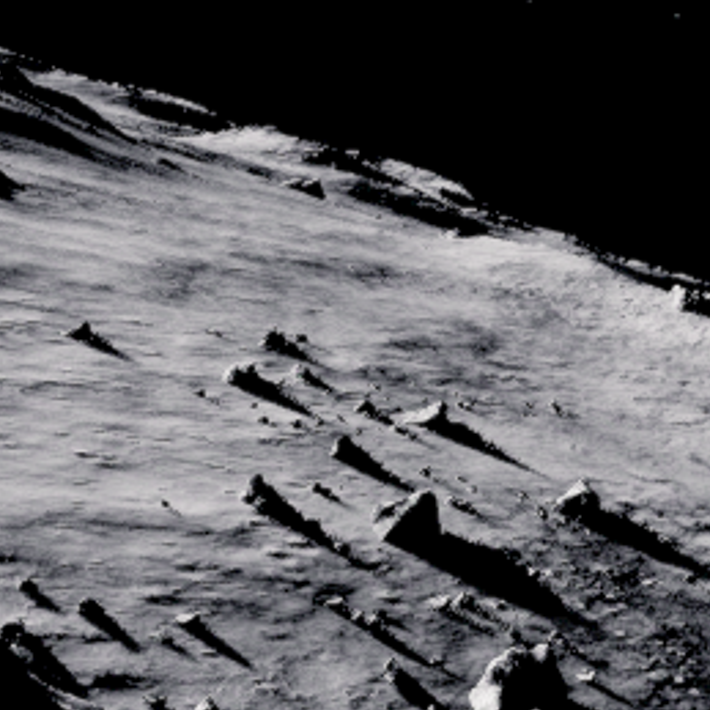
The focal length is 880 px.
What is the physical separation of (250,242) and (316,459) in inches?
2066

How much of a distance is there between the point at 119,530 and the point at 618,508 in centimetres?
1736

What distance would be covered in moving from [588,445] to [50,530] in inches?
1002

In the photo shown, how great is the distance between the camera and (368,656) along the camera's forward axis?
13.6 meters

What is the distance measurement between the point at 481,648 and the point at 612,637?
3.86 m

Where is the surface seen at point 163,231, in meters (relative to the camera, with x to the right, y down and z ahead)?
(-13.28, -8.67, 65.96)

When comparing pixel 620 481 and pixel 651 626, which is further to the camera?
pixel 620 481

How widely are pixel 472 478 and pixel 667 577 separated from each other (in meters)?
6.48

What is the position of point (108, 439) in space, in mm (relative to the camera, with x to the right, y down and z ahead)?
(-5232, 1919, 20110)

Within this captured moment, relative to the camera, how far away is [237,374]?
29.4m

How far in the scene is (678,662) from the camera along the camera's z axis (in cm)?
1711

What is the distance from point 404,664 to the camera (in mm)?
13692

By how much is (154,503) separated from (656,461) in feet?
83.0

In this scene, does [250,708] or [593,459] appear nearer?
[250,708]

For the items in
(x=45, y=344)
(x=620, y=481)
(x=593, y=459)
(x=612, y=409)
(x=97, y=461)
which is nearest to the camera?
(x=97, y=461)

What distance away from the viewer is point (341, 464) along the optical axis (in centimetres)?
2389

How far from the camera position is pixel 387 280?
74582mm

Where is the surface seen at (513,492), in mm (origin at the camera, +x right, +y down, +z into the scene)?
(4876, 4189, 25888)

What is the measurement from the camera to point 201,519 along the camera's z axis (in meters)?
17.3

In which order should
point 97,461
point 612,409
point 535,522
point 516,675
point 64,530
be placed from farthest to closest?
point 612,409 → point 535,522 → point 97,461 → point 64,530 → point 516,675

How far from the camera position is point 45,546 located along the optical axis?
545 inches

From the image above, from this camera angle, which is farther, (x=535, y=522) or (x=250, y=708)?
(x=535, y=522)

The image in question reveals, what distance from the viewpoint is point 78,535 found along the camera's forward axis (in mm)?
14625
